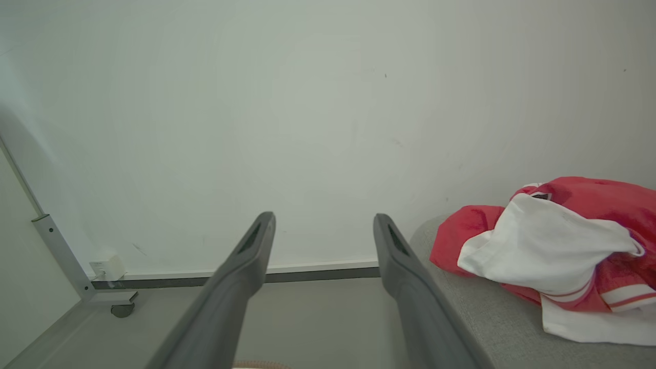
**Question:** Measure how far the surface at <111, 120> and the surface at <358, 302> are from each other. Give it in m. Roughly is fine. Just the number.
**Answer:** 0.88

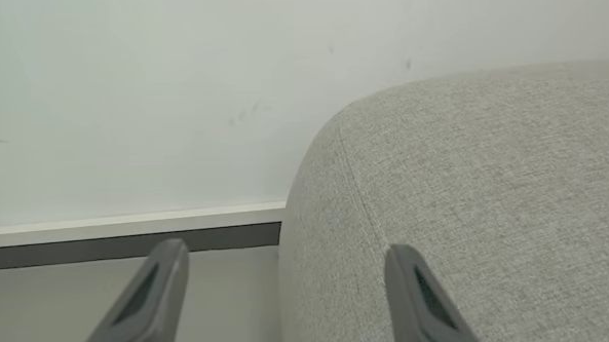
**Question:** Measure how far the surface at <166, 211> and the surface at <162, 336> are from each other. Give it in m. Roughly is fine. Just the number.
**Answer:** 0.60

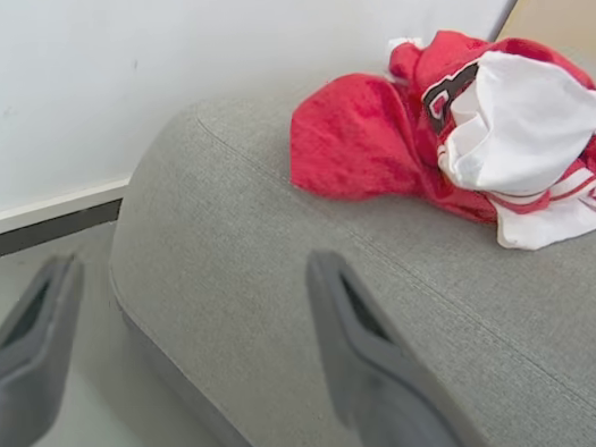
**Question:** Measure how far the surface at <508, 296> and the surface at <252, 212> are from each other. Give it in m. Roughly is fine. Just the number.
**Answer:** 0.19

